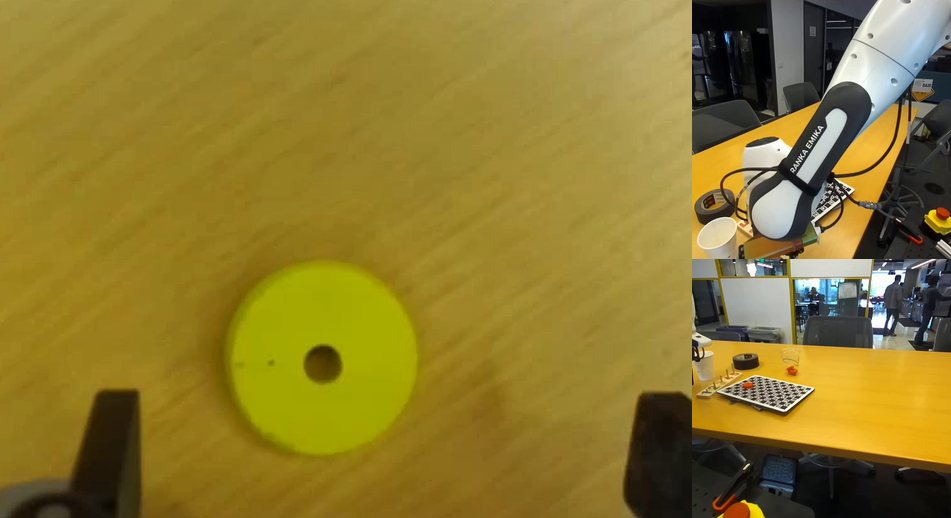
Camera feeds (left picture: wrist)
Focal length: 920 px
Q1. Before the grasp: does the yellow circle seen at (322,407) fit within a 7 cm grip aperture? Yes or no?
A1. yes

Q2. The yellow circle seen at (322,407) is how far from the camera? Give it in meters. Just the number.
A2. 0.174

